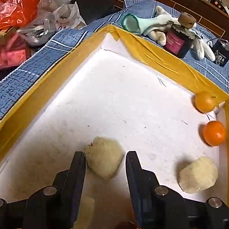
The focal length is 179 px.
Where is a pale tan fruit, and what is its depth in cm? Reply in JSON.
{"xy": [104, 157], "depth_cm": 13.1}
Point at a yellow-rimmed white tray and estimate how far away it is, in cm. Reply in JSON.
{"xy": [168, 65], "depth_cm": 25.2}
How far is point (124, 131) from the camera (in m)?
0.187
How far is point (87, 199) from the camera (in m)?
0.125
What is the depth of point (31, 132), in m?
0.152
